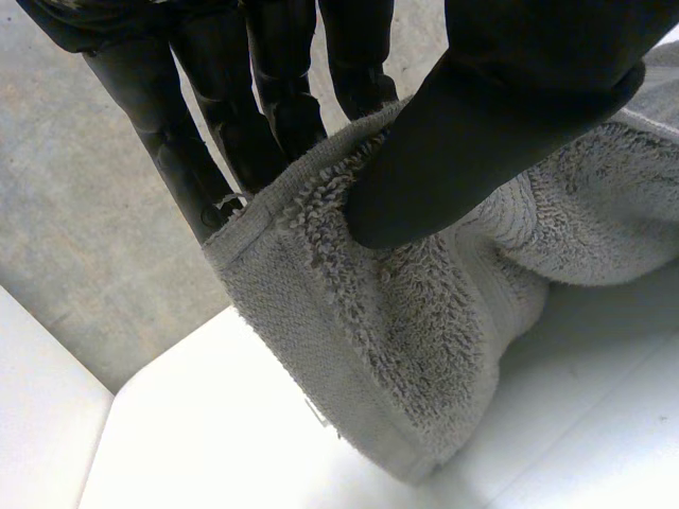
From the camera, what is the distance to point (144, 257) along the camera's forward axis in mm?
643

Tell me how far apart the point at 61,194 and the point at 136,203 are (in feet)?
0.322

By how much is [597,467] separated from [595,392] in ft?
0.145

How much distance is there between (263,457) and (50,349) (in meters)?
0.419

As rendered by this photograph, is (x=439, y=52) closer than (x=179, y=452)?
No

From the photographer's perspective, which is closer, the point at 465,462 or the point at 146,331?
the point at 465,462

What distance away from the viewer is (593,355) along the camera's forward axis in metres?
0.253

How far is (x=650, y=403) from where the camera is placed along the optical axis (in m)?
0.212

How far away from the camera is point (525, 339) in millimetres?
291

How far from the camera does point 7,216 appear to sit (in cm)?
57.3

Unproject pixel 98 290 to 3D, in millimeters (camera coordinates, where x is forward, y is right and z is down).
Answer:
(630, -369, 49)

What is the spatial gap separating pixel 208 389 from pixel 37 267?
1.086ft

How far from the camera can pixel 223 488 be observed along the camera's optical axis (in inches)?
13.42

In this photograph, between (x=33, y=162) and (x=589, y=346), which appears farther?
(x=33, y=162)

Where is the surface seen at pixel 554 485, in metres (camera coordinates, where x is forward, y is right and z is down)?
(0.206, 0.107, 0.113)

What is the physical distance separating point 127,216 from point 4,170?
0.161m

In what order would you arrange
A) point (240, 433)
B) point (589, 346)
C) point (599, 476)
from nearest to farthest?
point (599, 476), point (589, 346), point (240, 433)

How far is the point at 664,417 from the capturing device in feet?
0.669

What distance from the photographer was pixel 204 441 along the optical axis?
16.17 inches

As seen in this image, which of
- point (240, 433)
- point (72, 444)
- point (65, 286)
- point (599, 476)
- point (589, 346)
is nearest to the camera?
point (599, 476)

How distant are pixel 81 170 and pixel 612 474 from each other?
2.220 feet

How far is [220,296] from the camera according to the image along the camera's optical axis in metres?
0.693

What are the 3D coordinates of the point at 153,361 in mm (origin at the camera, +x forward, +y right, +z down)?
(675, -305, 168)
